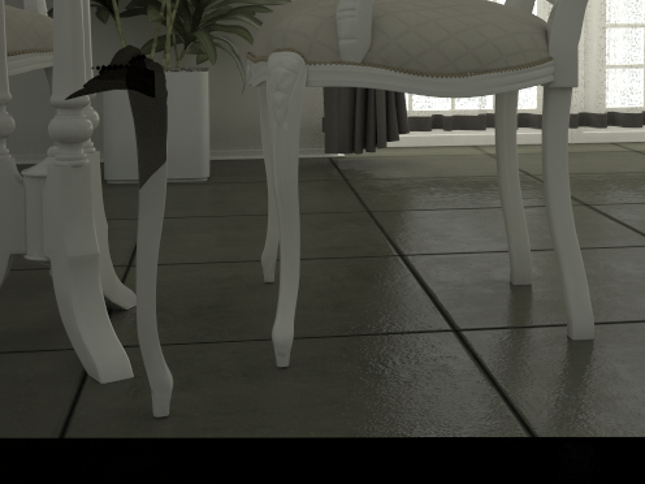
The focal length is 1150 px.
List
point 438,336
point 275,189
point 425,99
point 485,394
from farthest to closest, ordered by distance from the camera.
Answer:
point 425,99, point 438,336, point 275,189, point 485,394

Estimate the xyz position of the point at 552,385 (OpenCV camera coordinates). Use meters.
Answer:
(0.33, 0.21, 1.67)

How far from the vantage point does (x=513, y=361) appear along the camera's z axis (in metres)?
1.78

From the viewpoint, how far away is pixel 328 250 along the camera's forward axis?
2.63 m

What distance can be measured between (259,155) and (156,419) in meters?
2.80

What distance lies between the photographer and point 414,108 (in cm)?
429

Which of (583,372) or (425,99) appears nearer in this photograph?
(583,372)

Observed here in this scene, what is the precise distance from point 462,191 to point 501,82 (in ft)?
5.59

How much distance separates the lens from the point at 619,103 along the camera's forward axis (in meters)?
4.36

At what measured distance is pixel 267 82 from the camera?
1733 mm

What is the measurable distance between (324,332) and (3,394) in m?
0.53

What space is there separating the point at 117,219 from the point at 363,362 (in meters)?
1.44

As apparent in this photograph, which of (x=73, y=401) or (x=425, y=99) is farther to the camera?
(x=425, y=99)

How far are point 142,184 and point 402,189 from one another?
80.3 inches

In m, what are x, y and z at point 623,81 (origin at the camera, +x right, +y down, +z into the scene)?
(1.16, -0.61, 4.32)

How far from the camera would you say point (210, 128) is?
395 centimetres

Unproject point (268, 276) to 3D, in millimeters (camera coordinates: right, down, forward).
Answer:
(-105, 66, 2323)

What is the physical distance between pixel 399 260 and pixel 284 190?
2.69 ft

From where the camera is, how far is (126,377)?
1.75m

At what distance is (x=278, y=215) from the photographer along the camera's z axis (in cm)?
176

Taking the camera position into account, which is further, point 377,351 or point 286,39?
point 377,351

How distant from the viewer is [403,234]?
2.80 meters

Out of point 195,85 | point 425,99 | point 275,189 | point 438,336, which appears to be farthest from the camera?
point 425,99
